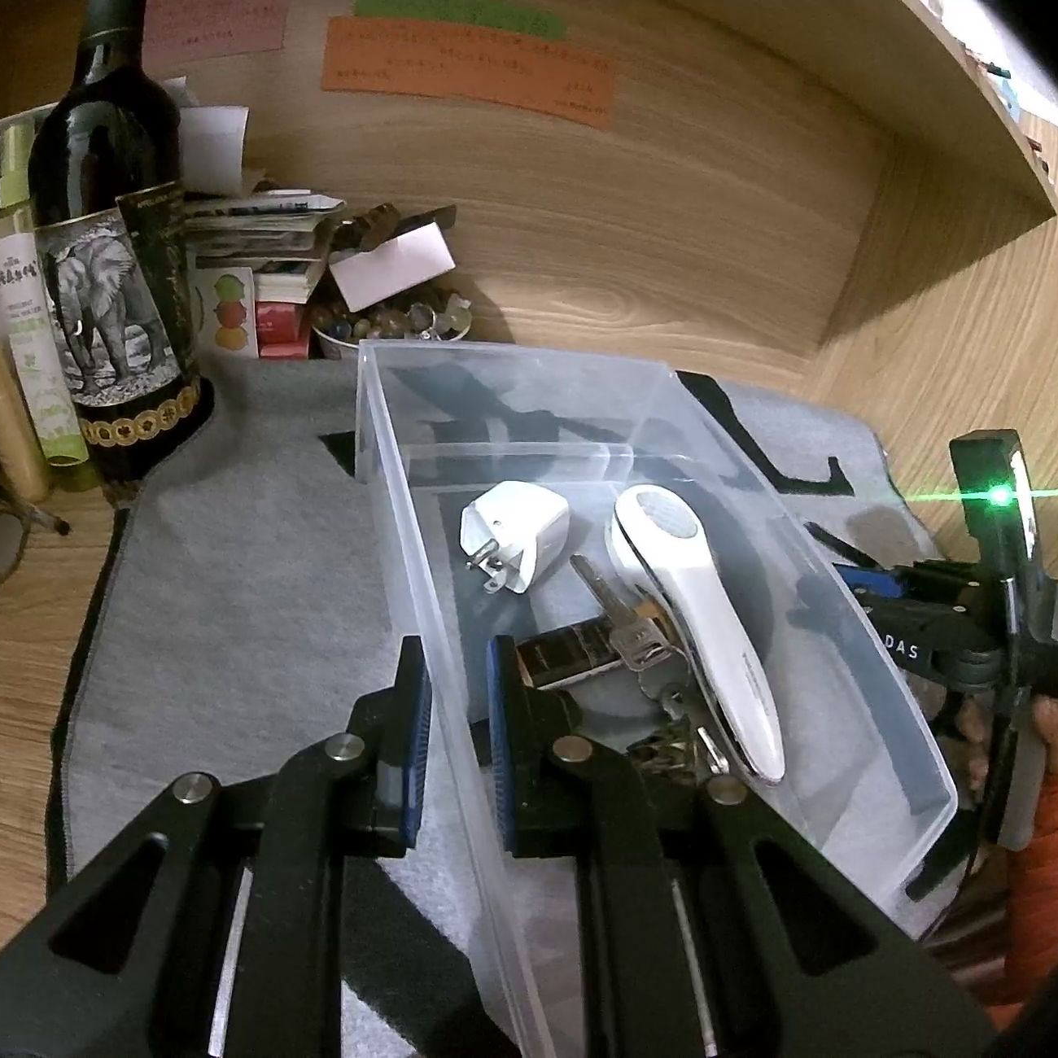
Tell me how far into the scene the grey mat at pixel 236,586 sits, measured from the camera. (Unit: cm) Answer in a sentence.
Measured from the camera, the grey mat at pixel 236,586 is 19.7 cm away.

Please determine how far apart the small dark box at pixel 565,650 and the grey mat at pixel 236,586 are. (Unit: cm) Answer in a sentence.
Going straight from the small dark box at pixel 565,650 to the grey mat at pixel 236,586 covers 13.8 cm.

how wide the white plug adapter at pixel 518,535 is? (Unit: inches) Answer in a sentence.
From the image, the width of the white plug adapter at pixel 518,535 is estimated at 1.9 in.

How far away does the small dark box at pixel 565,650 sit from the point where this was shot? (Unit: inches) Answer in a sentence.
The small dark box at pixel 565,650 appears at a camera distance of 7.4 in.

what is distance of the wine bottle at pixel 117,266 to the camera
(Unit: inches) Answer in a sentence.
The depth of the wine bottle at pixel 117,266 is 5.5 in.

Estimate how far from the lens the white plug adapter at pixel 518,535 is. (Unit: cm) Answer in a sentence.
From where the picture was taken, the white plug adapter at pixel 518,535 is about 19.4 cm away.

